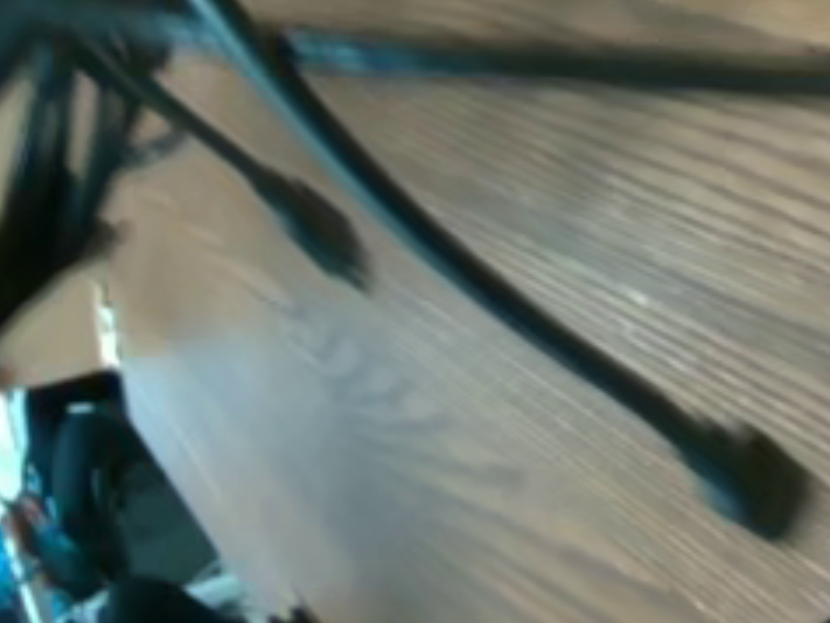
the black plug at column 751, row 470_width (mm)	31
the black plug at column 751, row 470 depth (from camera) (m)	0.257
